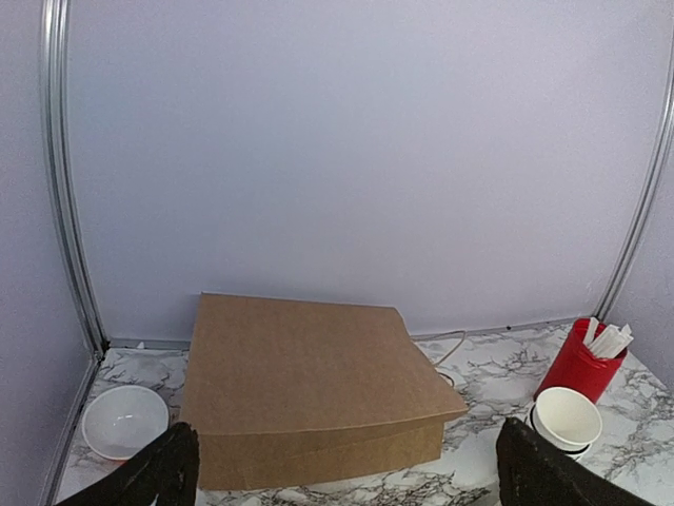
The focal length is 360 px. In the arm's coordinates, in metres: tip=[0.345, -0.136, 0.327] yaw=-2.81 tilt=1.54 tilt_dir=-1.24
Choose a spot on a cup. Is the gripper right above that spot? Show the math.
Cup: at (565, 416)
Where the gripper would land: below the image
Error right in the image ≈ 0.297 m
Error up in the image ≈ 0.171 m
Image right, in the arm's axes = (cos(yaw), sin(yaw)) = (cos(-2.81), sin(-2.81)) = (-0.946, -0.326)
Image up, in the arm's axes = (-sin(yaw), cos(yaw)) = (0.326, -0.946)
Move = error right · image right + error up · image up = 0.297 · (-0.946, -0.326) + 0.171 · (0.326, -0.946) = (-0.225, -0.259) m
Goal = tip + move = (0.345, -0.136) + (-0.225, -0.259) = (0.120, -0.395) m
Distance to move = √((-0.225)² + (-0.259)²) = 0.343 m
Lined up (within 0.02 m)? 0.343 ≥ 0.02, so no
